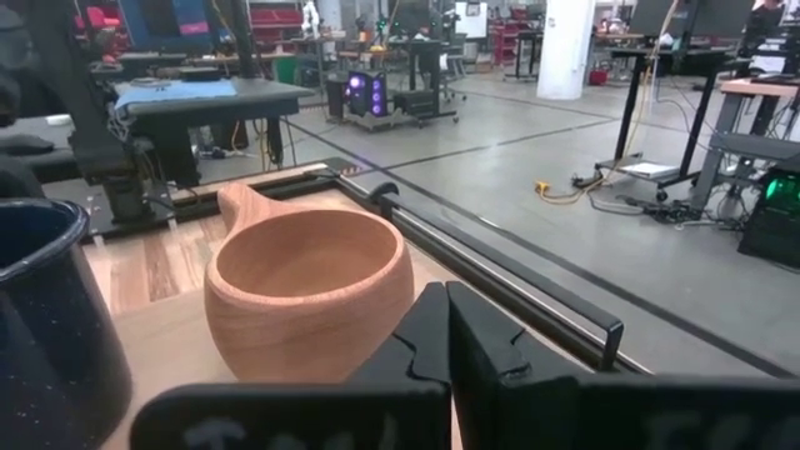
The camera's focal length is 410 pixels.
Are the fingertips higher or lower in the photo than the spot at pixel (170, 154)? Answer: lower
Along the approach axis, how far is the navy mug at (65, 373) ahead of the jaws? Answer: 2.5cm
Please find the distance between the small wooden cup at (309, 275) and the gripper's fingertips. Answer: 12.5cm
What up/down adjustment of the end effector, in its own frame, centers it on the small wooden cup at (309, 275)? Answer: down by 4.6cm
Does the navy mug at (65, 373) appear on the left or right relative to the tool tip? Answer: left
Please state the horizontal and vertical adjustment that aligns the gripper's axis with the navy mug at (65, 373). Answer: left by 13.6cm, down by 4.8cm
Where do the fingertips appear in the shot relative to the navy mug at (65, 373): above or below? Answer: above
